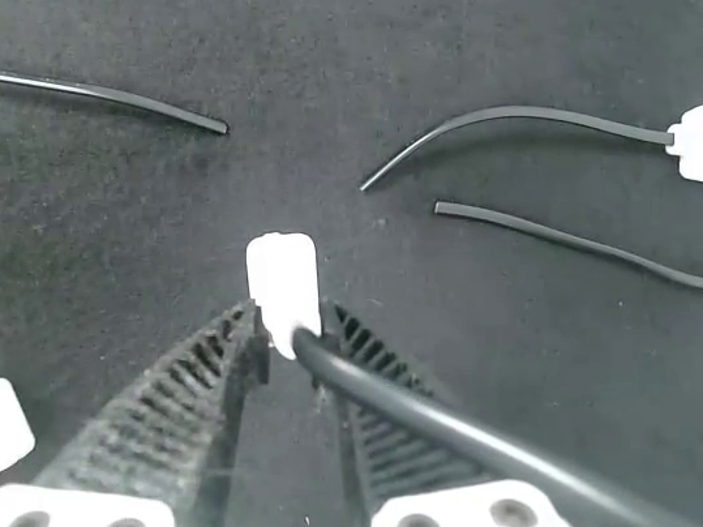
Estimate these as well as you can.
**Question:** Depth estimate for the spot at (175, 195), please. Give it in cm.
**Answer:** That's 22.2 cm.

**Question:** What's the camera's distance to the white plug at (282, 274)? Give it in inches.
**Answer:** Approximately 4.9 in.

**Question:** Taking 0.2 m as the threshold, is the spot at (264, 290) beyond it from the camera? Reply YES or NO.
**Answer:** NO.

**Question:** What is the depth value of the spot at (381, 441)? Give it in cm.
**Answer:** The depth is 9.3 cm.

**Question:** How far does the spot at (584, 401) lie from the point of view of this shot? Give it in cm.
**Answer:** I'd estimate 23.7 cm.

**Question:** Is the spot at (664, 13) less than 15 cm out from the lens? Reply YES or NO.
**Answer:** NO.

